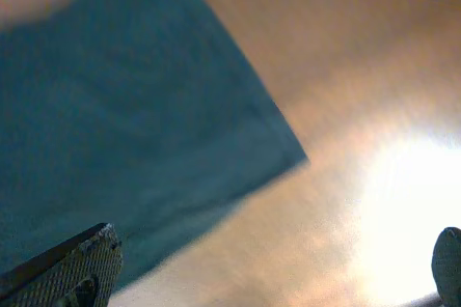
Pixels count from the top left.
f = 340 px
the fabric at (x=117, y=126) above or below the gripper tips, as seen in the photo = above
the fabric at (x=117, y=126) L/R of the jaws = left
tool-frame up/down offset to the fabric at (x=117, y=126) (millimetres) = down 111
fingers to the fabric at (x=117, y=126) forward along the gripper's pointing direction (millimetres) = 305
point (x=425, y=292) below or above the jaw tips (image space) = below
